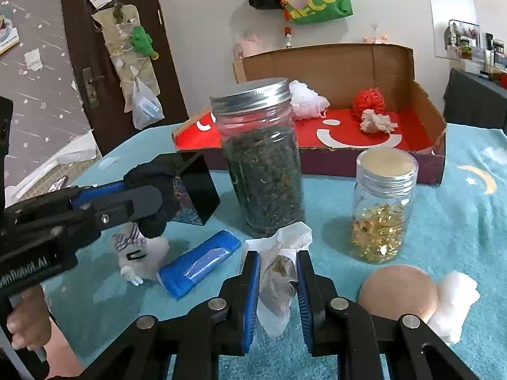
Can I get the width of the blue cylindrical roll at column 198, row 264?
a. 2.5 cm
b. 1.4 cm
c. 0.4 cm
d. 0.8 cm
a
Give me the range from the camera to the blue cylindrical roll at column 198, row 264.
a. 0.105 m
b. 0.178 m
b
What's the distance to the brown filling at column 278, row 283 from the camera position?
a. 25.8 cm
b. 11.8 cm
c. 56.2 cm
b
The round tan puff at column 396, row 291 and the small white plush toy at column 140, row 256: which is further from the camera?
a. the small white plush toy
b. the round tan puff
a
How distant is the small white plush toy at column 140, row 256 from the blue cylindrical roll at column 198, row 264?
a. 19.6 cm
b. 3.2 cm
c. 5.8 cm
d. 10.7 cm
c
